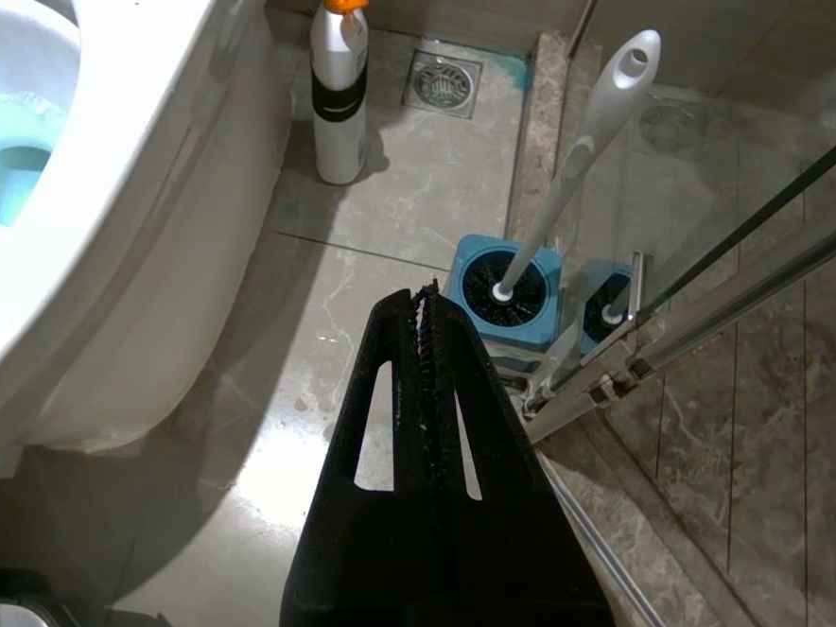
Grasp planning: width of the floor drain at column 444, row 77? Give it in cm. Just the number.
9.4
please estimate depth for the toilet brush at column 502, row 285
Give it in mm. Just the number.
551
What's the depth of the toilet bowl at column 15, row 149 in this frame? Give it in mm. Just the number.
532
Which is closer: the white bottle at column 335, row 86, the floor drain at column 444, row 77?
white bottle
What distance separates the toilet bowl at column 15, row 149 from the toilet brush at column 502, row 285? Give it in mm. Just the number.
447
